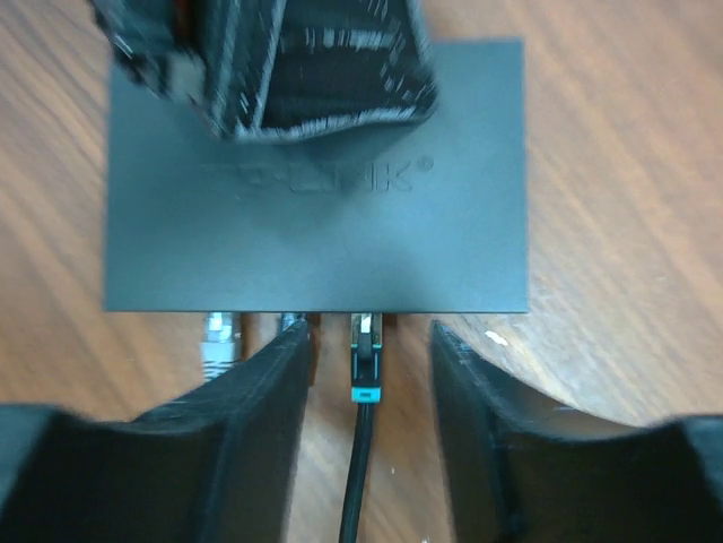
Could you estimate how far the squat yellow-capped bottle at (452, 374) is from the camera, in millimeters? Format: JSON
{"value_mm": null}
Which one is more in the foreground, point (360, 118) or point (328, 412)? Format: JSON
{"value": "point (360, 118)"}
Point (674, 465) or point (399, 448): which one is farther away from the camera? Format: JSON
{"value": "point (399, 448)"}
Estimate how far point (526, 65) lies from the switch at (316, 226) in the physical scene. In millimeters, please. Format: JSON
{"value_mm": 111}
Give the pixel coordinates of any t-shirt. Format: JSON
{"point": null}
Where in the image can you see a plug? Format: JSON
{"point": [364, 360]}
